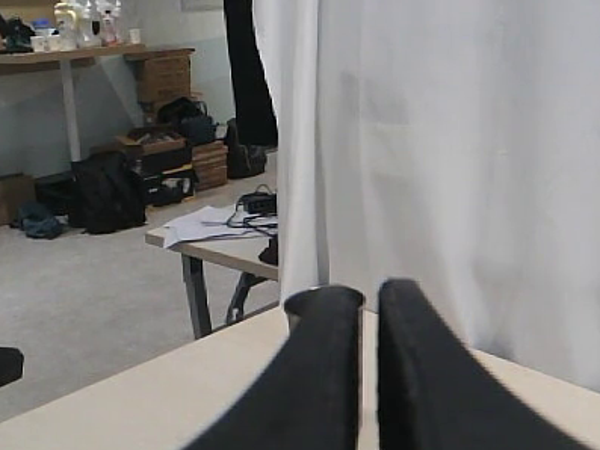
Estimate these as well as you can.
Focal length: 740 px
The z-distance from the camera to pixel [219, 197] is 465.1 cm.
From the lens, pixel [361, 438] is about 82.6 cm away.
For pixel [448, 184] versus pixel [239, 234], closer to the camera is pixel [448, 184].
